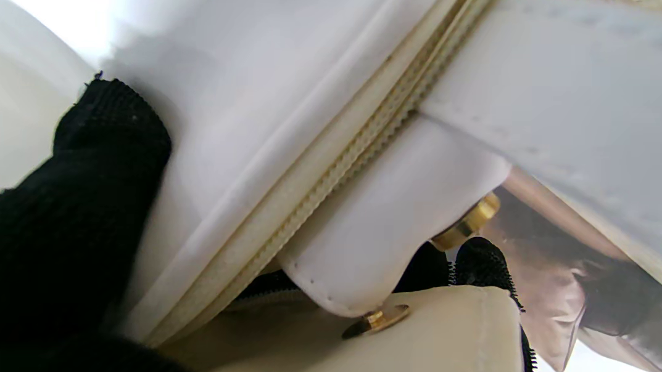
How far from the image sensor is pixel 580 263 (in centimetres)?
43.8

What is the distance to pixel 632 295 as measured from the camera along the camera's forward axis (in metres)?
0.44

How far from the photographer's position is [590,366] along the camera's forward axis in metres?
0.44

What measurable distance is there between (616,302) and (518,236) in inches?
6.15

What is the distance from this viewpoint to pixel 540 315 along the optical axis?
443 mm

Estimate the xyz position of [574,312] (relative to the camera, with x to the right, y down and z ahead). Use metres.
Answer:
(0.322, 0.168, 0.441)

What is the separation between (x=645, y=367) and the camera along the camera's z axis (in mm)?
439

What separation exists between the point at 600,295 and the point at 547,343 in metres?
0.09

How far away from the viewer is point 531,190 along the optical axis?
17.21 inches

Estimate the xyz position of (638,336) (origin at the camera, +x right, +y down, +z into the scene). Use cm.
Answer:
(40.8, 20.0, 43.7)

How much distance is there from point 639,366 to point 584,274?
150 mm

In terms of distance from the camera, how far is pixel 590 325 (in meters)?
0.44

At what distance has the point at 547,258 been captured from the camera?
1.443ft
